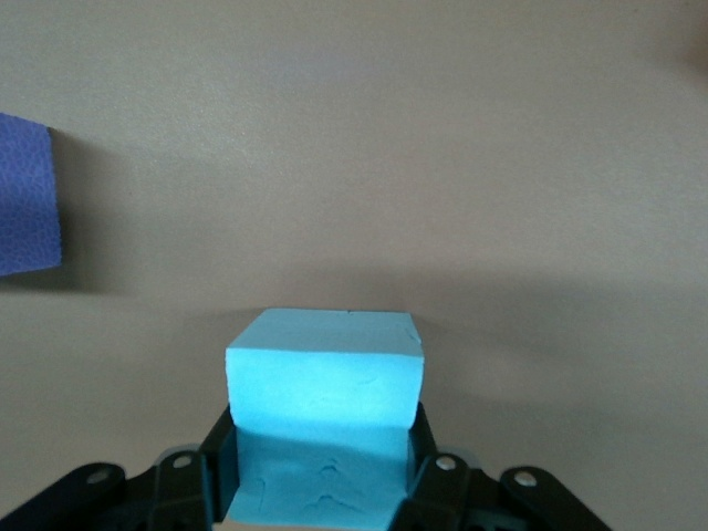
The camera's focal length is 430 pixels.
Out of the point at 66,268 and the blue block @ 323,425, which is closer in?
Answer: the blue block @ 323,425
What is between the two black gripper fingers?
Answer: A light blue block
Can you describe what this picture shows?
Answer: A black gripper has a light blue block between its fingers above a plain greyish-beige surface, with part of a darker purplish-blue block at the left edge.
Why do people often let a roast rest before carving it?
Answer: Resting helps the meat keep more of its juices when it is cut.
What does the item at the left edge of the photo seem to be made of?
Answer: It seems to be made of foam with a slightly textured surface.
